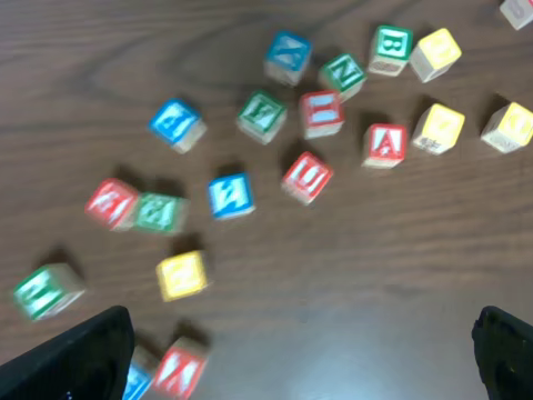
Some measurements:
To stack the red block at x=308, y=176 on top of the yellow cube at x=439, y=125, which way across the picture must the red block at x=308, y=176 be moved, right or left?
right
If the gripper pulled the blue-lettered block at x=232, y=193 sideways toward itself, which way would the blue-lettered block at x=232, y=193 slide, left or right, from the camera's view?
right
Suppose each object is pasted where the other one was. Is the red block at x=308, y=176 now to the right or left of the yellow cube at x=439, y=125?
right
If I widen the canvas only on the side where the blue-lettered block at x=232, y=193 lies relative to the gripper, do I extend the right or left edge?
left
